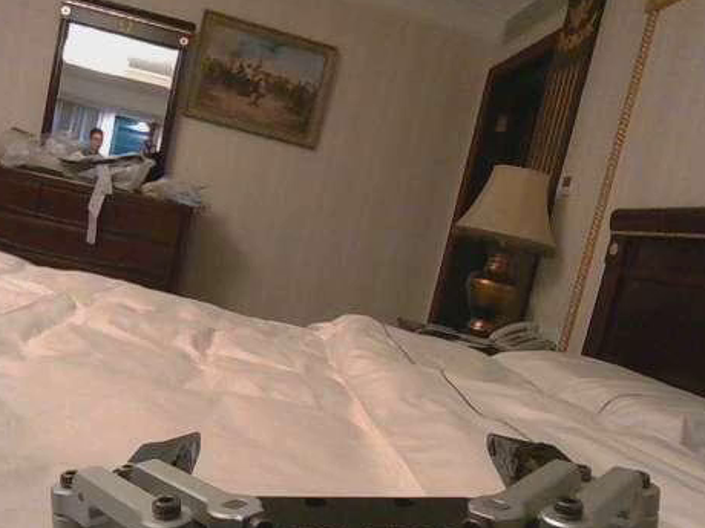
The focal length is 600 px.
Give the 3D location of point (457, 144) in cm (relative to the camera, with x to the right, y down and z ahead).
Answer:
(67.1, -76.4, 397.3)

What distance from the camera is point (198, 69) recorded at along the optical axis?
359.5 cm

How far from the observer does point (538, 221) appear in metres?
2.51

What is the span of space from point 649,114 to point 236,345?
1792mm

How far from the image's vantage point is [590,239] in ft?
7.97

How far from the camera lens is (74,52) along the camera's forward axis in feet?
11.15

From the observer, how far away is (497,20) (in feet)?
12.79

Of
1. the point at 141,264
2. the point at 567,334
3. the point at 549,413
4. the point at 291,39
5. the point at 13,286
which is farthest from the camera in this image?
the point at 291,39

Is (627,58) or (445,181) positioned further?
(445,181)

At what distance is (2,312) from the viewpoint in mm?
1021

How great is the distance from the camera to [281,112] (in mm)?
3719

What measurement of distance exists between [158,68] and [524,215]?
229.2 centimetres

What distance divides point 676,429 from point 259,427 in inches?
36.22

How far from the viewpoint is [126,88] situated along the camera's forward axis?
3477mm

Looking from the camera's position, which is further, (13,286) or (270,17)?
(270,17)

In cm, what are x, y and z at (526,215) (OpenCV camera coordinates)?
(70.3, -19.5, 249.8)

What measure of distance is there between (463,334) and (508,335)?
23.5 centimetres

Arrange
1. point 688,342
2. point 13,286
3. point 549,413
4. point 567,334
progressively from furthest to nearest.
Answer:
point 567,334 > point 688,342 > point 13,286 > point 549,413

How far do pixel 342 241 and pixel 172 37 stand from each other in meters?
1.57

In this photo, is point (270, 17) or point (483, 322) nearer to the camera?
point (483, 322)

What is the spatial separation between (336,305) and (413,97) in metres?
1.41

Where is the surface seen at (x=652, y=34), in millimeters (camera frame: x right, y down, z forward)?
(1120, -858, 2368)

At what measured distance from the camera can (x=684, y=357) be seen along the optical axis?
1763 mm
